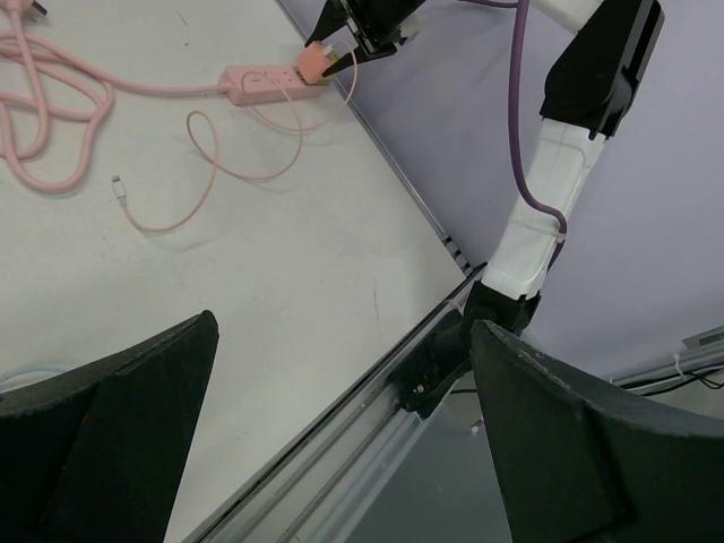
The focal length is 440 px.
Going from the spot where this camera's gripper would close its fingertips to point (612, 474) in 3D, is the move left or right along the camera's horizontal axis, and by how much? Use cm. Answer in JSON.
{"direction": "right", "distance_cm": 4.3}

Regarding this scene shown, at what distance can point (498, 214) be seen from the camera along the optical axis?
30.88 inches

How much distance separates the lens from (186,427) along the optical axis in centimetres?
12.5

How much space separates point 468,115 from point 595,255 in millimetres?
313

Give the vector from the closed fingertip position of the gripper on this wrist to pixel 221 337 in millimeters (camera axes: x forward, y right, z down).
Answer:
(272, -127, 43)

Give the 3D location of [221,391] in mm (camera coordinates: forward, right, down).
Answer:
(398, -126, 106)

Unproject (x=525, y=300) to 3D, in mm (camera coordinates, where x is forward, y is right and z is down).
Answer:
(497, 186, 29)

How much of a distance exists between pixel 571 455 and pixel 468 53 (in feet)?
2.510

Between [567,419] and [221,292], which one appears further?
[221,292]

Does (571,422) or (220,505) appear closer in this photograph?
(571,422)

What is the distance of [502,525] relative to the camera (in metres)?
0.546

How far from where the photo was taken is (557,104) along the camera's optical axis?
0.441 m

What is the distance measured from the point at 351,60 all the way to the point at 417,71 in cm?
19.6

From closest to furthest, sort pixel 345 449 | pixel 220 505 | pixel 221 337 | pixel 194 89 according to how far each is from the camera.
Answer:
1. pixel 220 505
2. pixel 221 337
3. pixel 345 449
4. pixel 194 89

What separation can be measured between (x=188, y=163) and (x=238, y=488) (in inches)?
13.34

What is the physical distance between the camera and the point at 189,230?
45.3cm

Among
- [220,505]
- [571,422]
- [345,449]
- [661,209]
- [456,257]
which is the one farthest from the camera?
[456,257]

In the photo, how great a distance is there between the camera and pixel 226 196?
0.505m

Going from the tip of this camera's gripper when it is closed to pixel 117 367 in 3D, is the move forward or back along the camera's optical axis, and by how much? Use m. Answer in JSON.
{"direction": "back", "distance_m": 0.053}

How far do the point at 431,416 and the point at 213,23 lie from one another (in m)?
0.628

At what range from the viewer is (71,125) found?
1.379 ft

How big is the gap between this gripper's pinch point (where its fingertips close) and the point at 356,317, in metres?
0.405

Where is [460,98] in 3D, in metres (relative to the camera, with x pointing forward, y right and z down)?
(0.751, 0.171, -0.299)

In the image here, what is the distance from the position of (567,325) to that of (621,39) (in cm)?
51.1

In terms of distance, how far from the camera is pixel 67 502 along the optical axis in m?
0.075

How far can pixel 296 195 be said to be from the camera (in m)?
0.584

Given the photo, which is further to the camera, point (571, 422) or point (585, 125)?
point (585, 125)
